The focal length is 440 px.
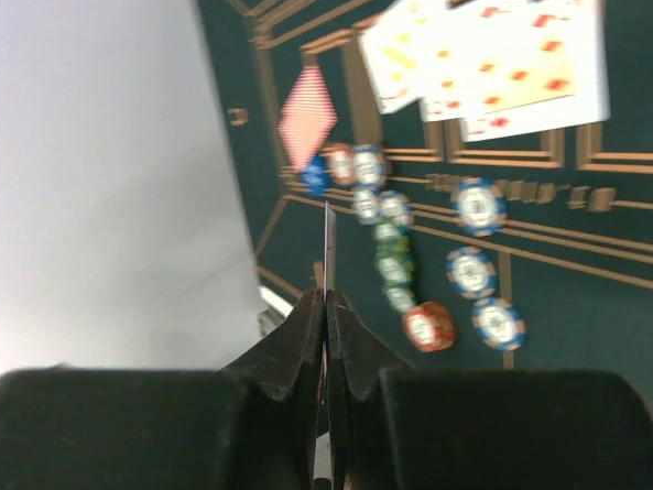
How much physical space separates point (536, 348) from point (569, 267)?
0.068 metres

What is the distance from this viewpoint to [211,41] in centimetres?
65.0

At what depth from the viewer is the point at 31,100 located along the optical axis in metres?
0.631

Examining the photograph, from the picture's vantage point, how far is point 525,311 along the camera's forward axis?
0.923 ft

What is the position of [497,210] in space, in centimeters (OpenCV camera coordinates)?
(10.9, -2.2, 27.4)

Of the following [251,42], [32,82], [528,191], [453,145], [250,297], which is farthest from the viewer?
[250,297]

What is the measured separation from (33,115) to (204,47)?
0.889ft

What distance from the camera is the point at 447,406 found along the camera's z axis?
0.106 feet

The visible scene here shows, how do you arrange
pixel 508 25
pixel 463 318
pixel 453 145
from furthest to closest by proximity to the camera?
1. pixel 463 318
2. pixel 453 145
3. pixel 508 25

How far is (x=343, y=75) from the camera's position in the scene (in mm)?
382

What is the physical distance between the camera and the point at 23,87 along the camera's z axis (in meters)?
0.624

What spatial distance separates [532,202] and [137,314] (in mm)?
692

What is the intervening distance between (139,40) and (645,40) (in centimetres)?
70.1

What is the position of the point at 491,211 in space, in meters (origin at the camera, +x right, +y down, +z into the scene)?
(0.107, -0.021, 0.278)

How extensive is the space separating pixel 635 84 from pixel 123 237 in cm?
71.7

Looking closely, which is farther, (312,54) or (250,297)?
(250,297)

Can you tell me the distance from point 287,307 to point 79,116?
0.437 metres

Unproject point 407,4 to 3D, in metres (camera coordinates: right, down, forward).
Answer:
(0.055, -0.163, 0.291)

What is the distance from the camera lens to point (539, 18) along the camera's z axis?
0.216 meters

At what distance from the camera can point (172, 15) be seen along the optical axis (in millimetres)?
695

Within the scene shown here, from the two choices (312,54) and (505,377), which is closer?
(505,377)

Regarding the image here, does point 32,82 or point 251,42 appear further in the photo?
point 32,82

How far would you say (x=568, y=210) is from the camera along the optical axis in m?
0.234
